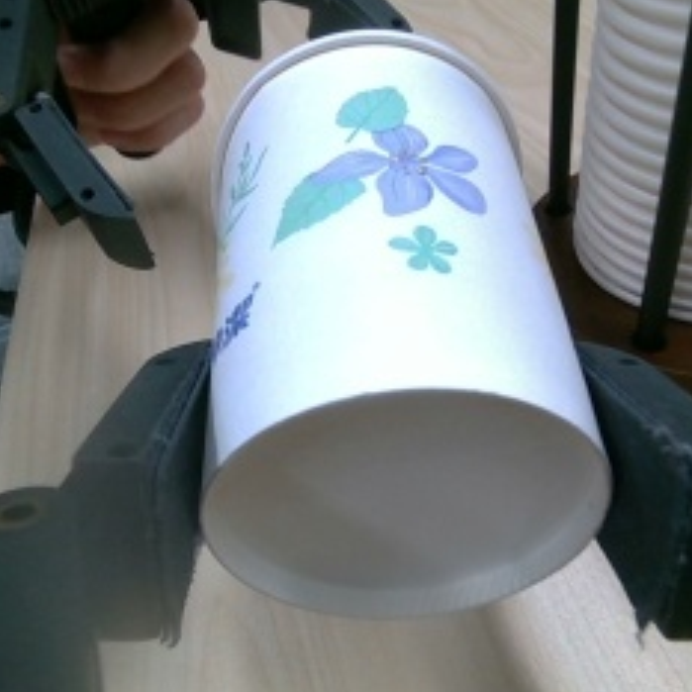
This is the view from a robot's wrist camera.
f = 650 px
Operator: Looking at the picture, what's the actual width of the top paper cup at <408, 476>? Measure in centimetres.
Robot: About 4.1 cm
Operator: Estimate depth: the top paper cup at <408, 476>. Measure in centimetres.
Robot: About 6.8 cm
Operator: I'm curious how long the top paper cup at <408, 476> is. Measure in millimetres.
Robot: About 85 mm
